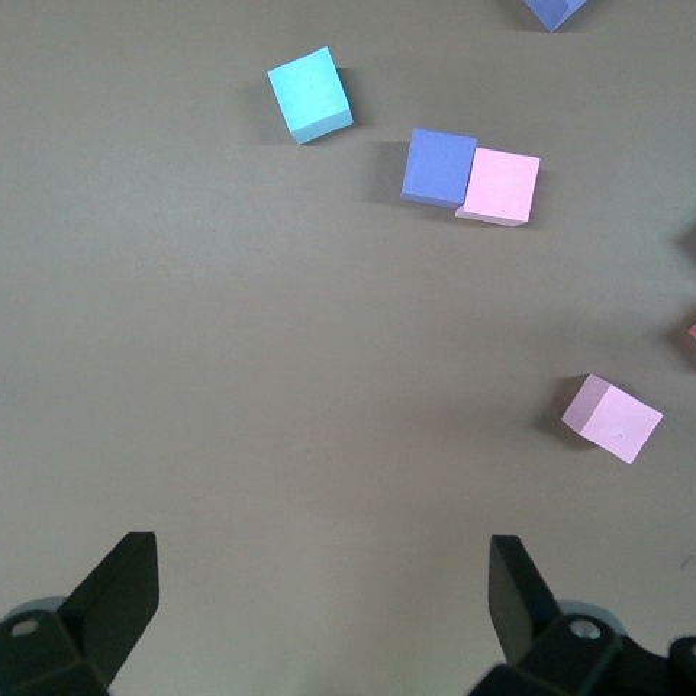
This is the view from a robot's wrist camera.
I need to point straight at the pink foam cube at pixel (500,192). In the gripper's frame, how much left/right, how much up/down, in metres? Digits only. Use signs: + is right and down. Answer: (0.144, -0.183)
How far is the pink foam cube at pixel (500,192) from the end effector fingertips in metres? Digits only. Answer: 0.449
